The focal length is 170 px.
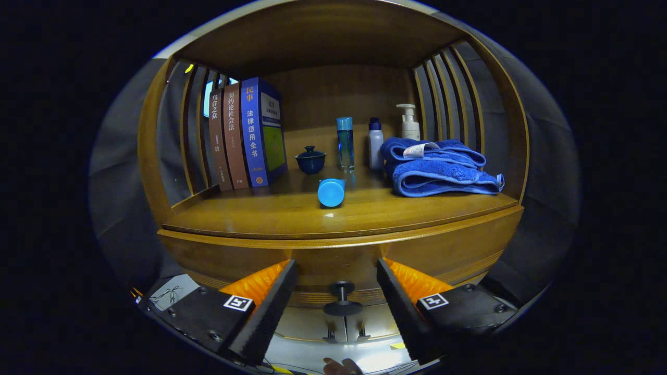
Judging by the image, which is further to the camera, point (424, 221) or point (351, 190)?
point (351, 190)

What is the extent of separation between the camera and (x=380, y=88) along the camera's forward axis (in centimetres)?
39.6

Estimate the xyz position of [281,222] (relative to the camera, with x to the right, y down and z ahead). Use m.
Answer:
(-0.059, 0.033, 0.170)

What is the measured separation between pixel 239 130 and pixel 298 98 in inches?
8.94

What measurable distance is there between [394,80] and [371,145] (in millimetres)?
283

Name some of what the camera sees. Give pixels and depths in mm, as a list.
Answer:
- blue bottle [344, 143]: 367 mm
- countertop [271, 213]: 191 mm
- blue cylinder [331, 191]: 193 mm
- pump bottle [409, 122]: 355 mm
- small dark lidded bowl [310, 159]: 355 mm
- folded blue towel [437, 166]: 187 mm

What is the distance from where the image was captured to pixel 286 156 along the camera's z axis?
464mm

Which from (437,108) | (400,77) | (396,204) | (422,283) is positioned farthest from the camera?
(400,77)

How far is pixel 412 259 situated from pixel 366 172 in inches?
10.45

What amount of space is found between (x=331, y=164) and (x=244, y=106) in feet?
0.953

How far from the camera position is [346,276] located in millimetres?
136

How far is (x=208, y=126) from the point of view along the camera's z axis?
26.1cm

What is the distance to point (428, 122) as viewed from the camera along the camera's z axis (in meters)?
0.402

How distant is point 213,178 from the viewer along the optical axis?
0.304m

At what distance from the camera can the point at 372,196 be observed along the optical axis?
0.226m

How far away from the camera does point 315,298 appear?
0.472 ft

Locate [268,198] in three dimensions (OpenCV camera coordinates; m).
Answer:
(-0.106, 0.007, 0.248)

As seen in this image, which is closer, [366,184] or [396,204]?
[396,204]
